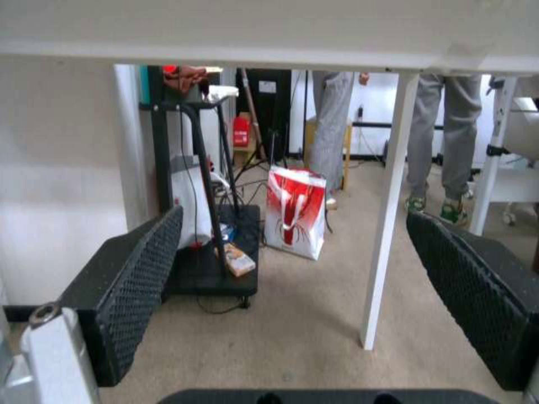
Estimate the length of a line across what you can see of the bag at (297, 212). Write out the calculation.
Real span ~ 28.1 cm
Edge pixels: (266, 210), (323, 215)
Span in the image = sqrt((323 - 266)**2 + (215 - 210)**2) = 57 px
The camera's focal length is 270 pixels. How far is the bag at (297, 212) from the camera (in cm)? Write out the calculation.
Distance from the camera = focal length * real span / span in the image = 270 * 28.1 / 57 = 133.1 cm
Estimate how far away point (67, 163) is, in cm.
80.7
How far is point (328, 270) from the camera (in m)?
1.263
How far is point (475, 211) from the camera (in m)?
1.232
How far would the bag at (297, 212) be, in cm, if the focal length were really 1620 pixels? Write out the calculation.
Distance from the camera = focal length * real span / span in the image = 1620 * 28.1 / 57 = 798.6 cm
